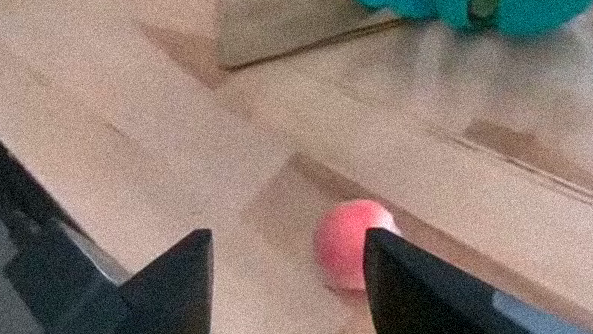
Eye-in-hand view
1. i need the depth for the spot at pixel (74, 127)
The spot at pixel (74, 127) sits about 11 inches away.
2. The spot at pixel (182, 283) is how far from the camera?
3 inches.
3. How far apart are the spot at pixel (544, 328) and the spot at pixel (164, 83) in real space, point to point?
Around 10 inches.
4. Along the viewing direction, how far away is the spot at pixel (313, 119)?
Close to 10 inches.
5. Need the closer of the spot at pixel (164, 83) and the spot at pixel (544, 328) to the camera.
Closer: the spot at pixel (544, 328)
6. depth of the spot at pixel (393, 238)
The depth is 4 inches.
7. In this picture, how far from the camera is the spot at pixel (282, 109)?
Approximately 10 inches.
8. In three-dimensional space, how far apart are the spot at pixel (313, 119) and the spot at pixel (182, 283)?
Looks like 7 inches.
